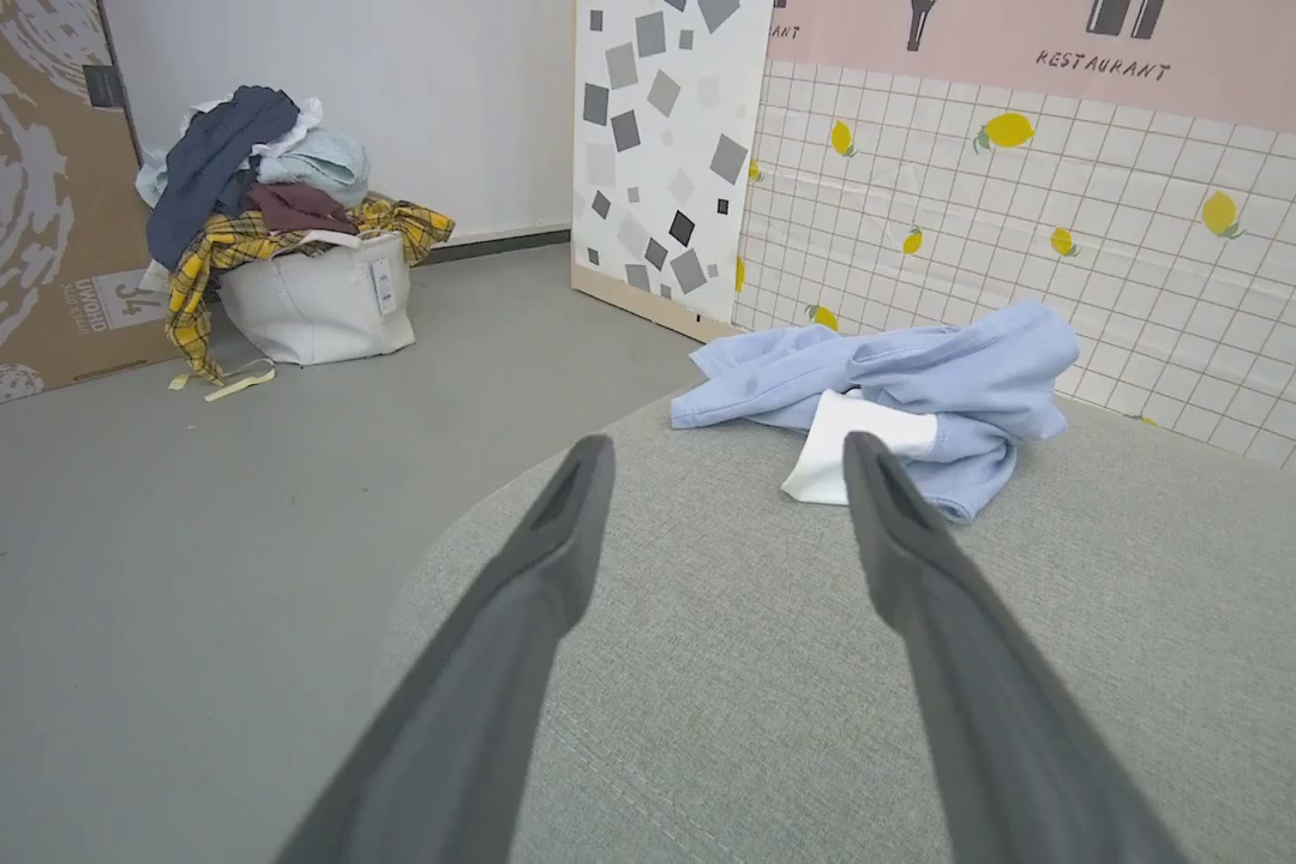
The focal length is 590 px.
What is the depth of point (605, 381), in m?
1.232
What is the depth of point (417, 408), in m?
1.079
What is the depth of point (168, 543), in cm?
75.2
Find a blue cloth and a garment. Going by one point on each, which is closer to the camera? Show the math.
Blue cloth: at (973, 376), depth ≈ 34.0 cm
Garment: at (253, 118), depth ≈ 98.1 cm
Compare the depths: 34.0 < 98.1
Answer: blue cloth
